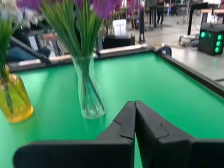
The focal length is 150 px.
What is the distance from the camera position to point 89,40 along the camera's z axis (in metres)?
0.288

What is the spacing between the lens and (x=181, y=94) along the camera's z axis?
0.400 meters

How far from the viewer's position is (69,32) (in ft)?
0.931

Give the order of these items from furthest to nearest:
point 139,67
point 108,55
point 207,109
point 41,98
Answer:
1. point 108,55
2. point 139,67
3. point 41,98
4. point 207,109

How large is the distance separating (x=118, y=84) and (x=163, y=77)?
0.152 meters

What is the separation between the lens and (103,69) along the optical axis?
2.000ft

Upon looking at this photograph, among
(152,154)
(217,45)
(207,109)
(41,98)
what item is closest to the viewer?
(152,154)

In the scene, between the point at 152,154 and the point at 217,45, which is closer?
the point at 152,154

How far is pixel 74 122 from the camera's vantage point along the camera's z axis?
348mm

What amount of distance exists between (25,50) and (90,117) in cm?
54.2

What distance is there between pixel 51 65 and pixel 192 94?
603mm

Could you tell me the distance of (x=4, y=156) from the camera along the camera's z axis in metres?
0.289

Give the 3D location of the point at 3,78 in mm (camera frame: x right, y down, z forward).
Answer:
(-245, -13, 346)

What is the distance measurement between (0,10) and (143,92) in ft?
1.181

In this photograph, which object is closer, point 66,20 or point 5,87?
point 66,20

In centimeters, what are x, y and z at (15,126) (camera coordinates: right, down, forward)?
(-22.7, 10.0, 36.2)

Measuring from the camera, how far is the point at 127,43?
2.647 metres

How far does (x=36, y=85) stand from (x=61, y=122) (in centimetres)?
26.0

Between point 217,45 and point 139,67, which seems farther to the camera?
point 217,45

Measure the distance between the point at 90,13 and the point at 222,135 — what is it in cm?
32.8

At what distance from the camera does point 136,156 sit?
10.10 inches

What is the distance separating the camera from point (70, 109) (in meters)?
0.395

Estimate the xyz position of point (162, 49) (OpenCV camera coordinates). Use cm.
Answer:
(24.6, -16.6, 72.3)
